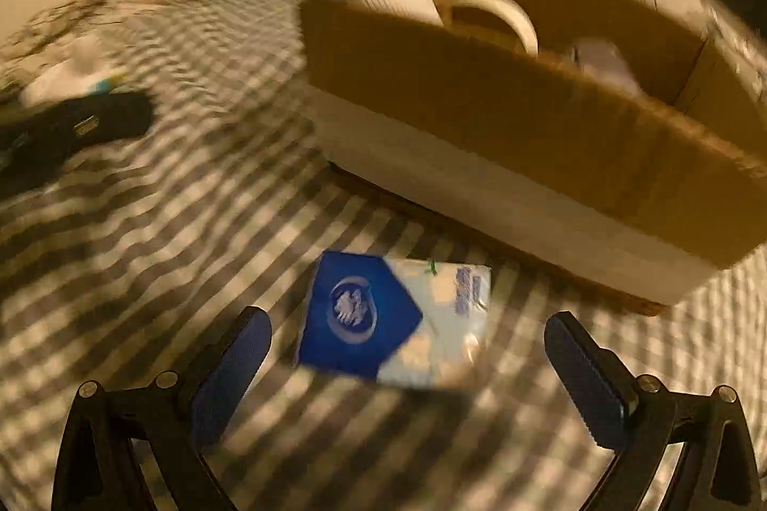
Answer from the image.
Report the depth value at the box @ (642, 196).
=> 8.8 centimetres.
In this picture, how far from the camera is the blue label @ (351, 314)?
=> 11.9 centimetres.
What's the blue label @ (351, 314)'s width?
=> 1.9 centimetres.
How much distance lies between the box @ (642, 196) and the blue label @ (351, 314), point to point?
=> 11.2 centimetres.
